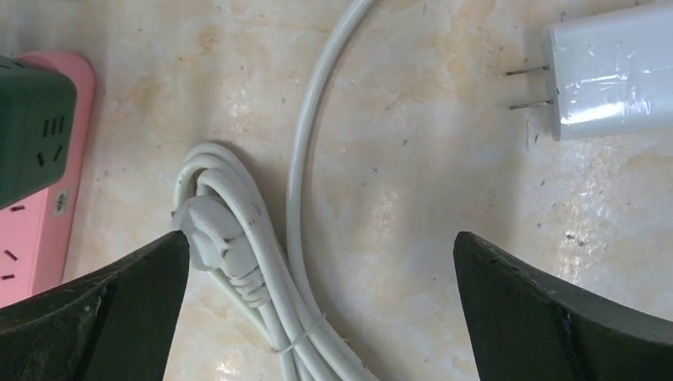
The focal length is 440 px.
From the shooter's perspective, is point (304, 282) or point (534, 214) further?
point (304, 282)

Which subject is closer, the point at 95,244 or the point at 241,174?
the point at 241,174

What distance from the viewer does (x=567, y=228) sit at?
181 millimetres

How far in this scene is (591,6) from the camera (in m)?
0.164

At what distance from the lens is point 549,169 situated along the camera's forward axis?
17.9 cm

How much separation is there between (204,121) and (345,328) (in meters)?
0.126

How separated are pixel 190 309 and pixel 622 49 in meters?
0.234

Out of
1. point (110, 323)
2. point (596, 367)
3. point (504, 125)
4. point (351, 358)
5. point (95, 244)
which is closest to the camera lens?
point (596, 367)

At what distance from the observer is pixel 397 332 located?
0.692 feet

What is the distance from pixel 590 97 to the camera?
146 mm

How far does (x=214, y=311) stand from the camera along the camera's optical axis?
24.1 centimetres

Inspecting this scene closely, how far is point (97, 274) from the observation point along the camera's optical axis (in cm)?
10.3

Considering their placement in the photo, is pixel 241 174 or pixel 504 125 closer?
pixel 504 125

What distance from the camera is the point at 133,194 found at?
9.59 inches

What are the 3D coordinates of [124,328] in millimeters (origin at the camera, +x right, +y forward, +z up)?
(-49, 101, -32)

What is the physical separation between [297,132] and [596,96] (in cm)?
12.0

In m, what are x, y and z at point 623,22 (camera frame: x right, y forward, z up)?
(0.094, 0.141, 0.055)

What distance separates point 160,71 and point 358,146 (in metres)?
0.113

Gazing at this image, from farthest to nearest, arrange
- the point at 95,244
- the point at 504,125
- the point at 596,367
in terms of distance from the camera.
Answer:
the point at 95,244, the point at 504,125, the point at 596,367

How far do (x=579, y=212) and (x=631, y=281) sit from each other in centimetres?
3.4

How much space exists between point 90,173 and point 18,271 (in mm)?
64

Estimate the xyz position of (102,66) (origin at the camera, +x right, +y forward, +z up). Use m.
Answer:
(-0.128, 0.235, 0.068)

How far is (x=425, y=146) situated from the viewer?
0.192 meters
